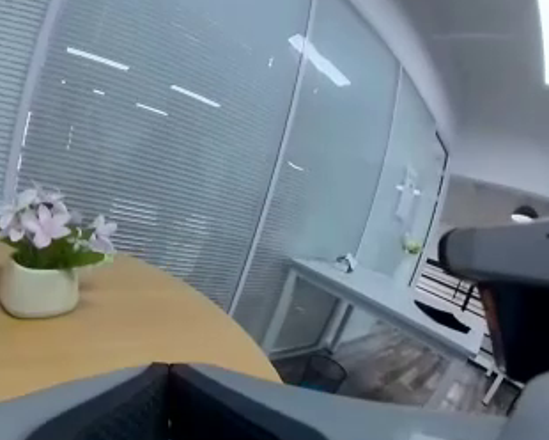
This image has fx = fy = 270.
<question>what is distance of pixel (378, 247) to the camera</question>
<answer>2.46 meters</answer>
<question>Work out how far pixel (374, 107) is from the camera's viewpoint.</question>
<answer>1.92 meters</answer>
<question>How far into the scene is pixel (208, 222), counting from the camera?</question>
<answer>1.14 meters</answer>
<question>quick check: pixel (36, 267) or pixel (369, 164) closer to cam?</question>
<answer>pixel (36, 267)</answer>
